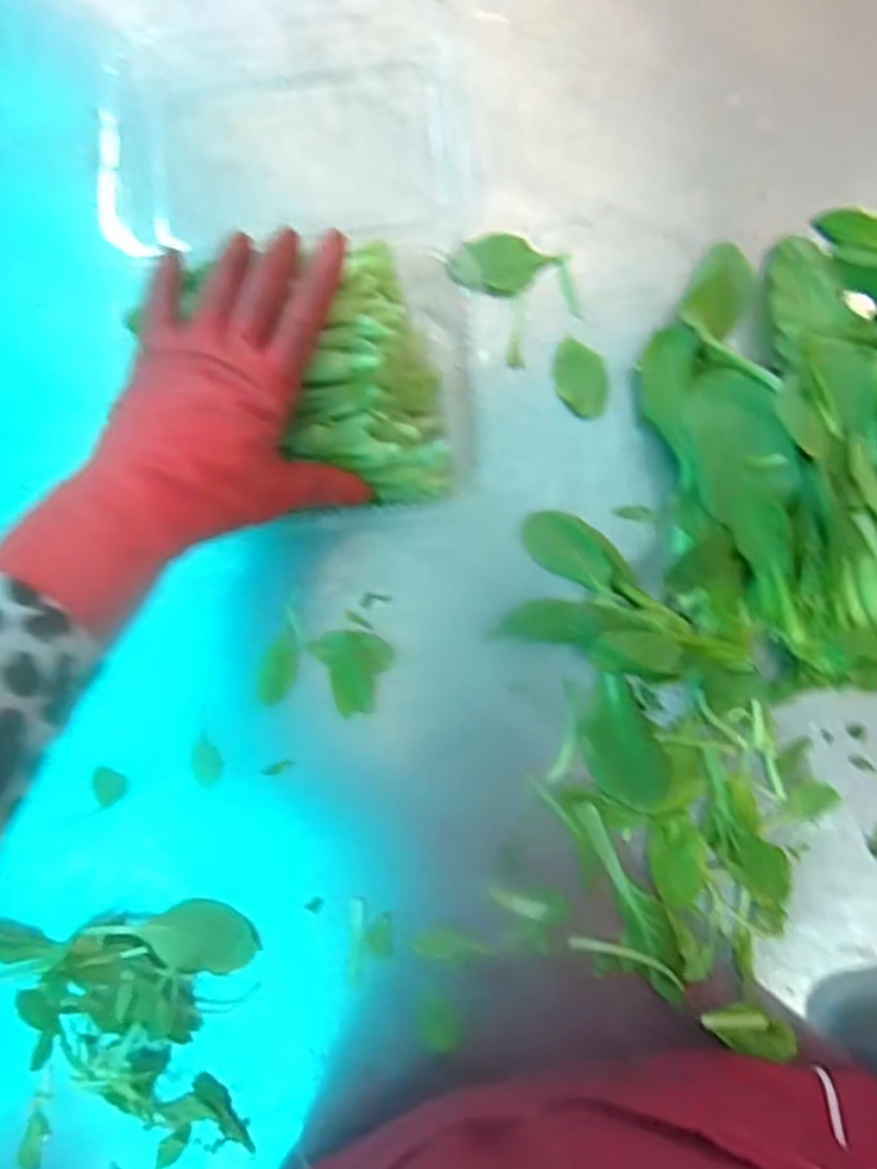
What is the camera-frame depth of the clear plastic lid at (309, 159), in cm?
49.3
